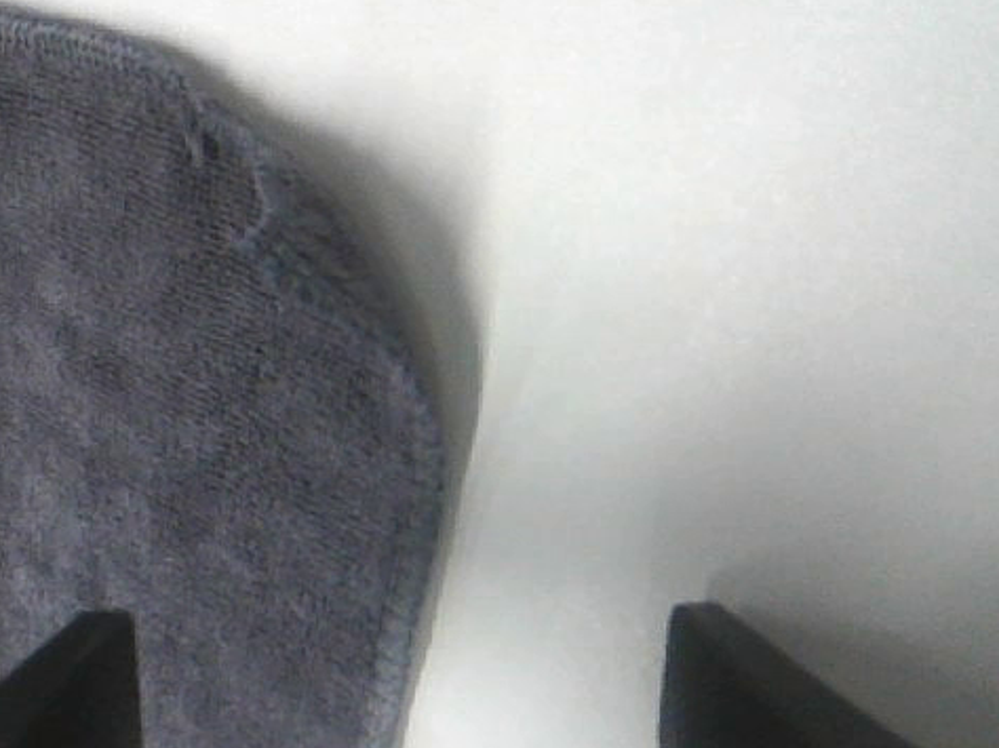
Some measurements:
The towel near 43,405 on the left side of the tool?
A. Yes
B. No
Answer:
A
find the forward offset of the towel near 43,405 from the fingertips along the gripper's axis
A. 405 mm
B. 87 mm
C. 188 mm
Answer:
B
